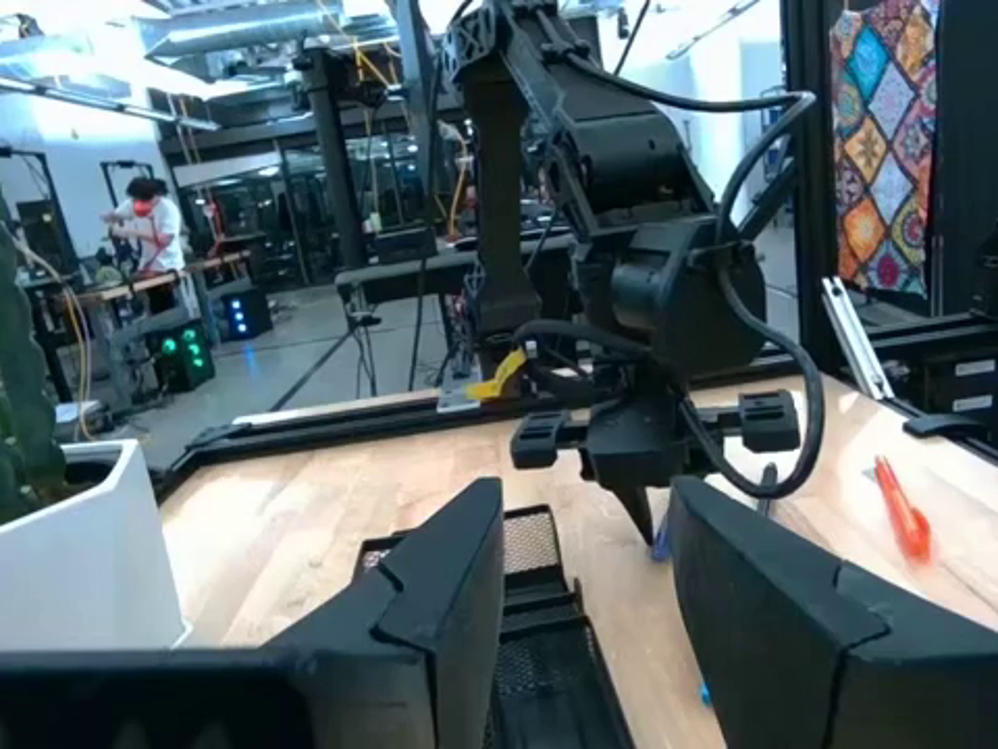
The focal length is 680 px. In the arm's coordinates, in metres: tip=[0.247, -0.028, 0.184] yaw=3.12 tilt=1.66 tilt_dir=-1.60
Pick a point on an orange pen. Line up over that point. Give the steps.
Orange pen: at (911, 527)
Spot straight below the gripper: below the picture
Error right in the picture ≈ 0.216 m
Error up in the picture ≈ 0.289 m
Picture right, in the arm's axes = (cos(yaw), sin(yaw)) = (cos(3.12), sin(3.12)) = (-1.000, 0.022)
Picture up, in the arm's axes = (-sin(yaw), cos(yaw)) = (-0.022, -1.000)
Move = error right * picture right + error up * picture up = 0.216 * (-1.000, 0.022) + 0.289 * (-0.022, -1.000) = (-0.222, -0.284) m
Goal = tip + move = (0.247, -0.028) + (-0.222, -0.284) = (0.025, -0.312) m
Length of the move = sqrt((-0.222)^2 + (-0.284)^2) = 0.360 m
Lined up already (within 0.02 m)? 0.360 >= 0.02, so no
